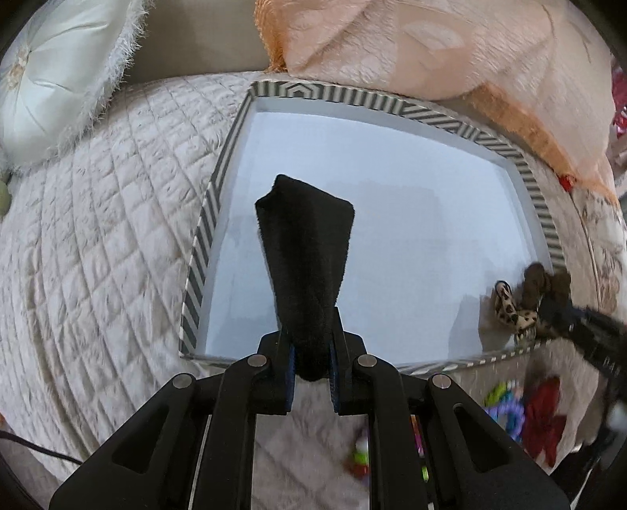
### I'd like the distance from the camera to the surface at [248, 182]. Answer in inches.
Roughly 6.8 in

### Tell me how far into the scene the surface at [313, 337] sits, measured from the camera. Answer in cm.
Roughly 9.4 cm

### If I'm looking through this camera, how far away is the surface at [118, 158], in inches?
Roughly 7.0 in

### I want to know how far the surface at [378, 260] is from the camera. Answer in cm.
Roughly 16.1 cm

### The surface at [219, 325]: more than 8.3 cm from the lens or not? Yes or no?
Yes

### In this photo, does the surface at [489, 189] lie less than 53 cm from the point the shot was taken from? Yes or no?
Yes

